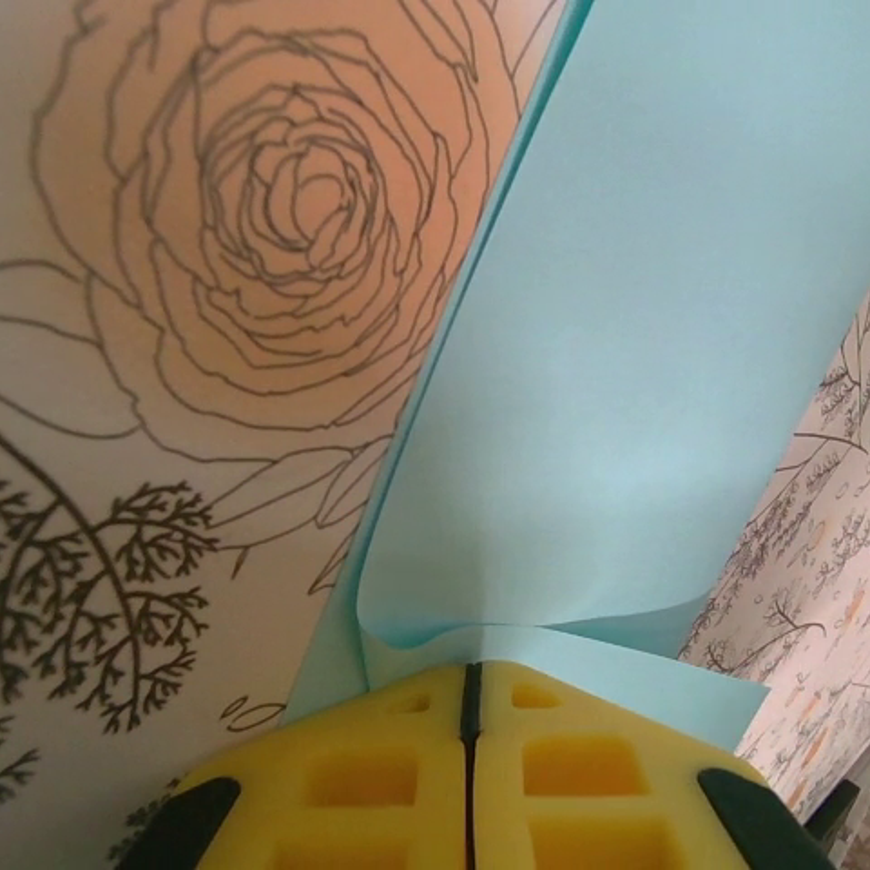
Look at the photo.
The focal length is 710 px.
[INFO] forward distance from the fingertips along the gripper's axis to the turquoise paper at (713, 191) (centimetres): 2.5
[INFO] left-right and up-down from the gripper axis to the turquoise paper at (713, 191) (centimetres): right: 3.1; up: 6.1
